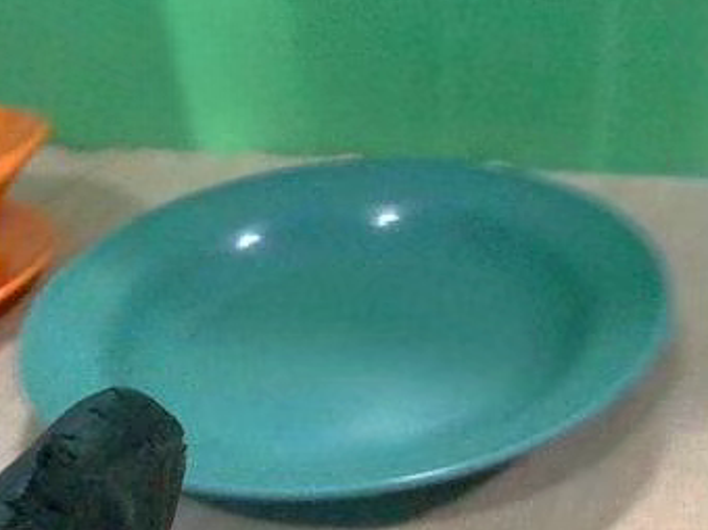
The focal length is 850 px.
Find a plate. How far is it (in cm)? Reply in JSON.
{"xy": [349, 326], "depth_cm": 31.9}
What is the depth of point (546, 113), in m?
0.42
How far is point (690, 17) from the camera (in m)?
0.37
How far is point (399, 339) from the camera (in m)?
0.31
